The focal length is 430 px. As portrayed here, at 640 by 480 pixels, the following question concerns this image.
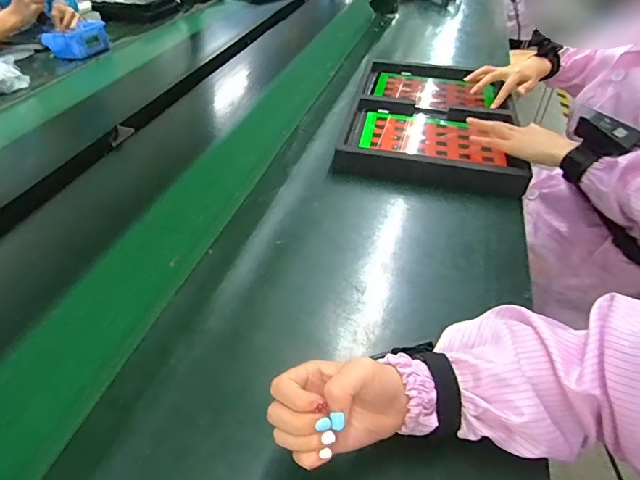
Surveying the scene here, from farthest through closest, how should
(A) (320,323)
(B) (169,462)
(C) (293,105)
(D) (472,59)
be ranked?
(D) (472,59) → (C) (293,105) → (A) (320,323) → (B) (169,462)

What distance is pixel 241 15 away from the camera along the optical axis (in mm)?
1548

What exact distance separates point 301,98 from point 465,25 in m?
0.718

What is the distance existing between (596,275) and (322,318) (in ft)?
1.840

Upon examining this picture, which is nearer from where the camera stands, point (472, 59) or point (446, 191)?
point (446, 191)

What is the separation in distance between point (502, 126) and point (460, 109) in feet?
0.486

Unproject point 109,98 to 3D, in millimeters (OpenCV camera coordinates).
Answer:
(-663, -447, 1285)

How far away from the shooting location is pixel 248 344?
0.433 metres

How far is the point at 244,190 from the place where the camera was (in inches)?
25.07

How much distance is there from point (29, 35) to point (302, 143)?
1.060 metres

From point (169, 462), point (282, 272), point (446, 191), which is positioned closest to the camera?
point (169, 462)

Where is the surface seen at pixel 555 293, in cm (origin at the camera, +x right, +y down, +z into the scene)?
(43.1, 9.8, 82.9)

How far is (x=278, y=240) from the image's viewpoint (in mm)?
567

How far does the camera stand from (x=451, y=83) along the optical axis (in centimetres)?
94.0

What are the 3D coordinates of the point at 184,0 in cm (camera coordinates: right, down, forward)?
(-47.6, -83.9, 145.2)

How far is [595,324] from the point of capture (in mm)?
391

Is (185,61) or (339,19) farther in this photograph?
(185,61)

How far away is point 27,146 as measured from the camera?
1.063m

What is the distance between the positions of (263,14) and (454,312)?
1472mm

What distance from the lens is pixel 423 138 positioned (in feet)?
2.506

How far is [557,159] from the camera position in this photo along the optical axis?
0.631 metres

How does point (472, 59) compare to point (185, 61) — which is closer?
point (472, 59)

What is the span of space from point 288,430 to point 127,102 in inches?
52.57
